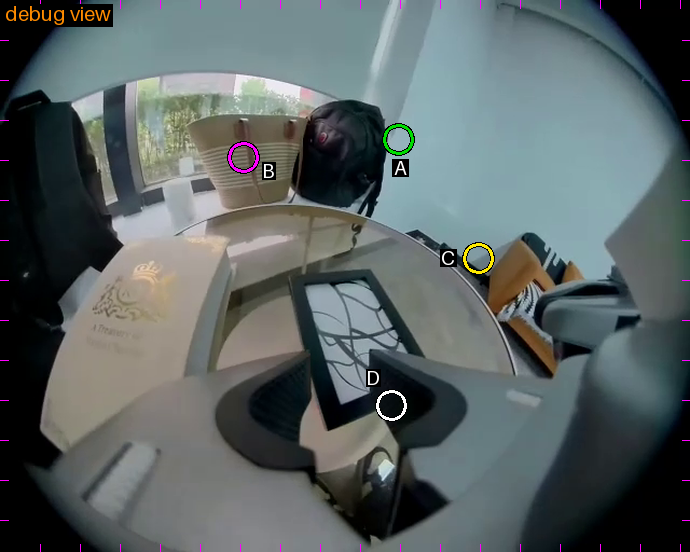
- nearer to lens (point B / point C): Point B.
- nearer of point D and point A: Point D.
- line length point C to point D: 158.7cm.
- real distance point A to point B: 145.1cm.
